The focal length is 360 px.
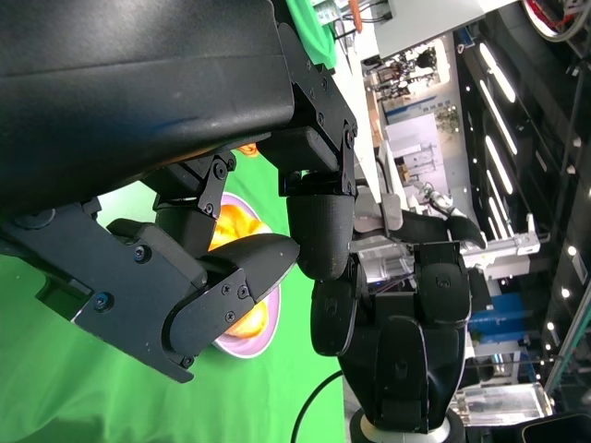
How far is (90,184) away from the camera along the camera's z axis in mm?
68

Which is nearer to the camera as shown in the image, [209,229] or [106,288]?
[106,288]

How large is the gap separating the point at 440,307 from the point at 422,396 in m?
0.06

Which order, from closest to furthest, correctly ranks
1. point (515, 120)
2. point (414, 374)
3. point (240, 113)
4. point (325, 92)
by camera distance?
point (240, 113) < point (325, 92) < point (414, 374) < point (515, 120)

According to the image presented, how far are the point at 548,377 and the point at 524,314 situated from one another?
3.338 ft

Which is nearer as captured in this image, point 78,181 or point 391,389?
point 78,181

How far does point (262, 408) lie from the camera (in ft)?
1.48

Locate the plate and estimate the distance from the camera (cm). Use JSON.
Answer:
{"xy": [263, 328], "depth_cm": 42.3}

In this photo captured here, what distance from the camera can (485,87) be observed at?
504.4 centimetres

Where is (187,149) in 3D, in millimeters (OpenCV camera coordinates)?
(-25, -16, 78)

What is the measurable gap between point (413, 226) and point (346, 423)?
159.4cm

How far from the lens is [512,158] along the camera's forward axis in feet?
17.08

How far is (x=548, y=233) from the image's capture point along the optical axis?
17.200 feet

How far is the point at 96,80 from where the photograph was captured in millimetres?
63

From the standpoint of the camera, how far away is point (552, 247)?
17.222ft

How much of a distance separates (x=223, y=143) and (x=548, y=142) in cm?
589.9

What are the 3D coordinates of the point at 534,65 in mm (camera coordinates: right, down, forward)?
(2862, -1932, 4398)

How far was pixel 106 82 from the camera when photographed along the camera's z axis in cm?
6.4
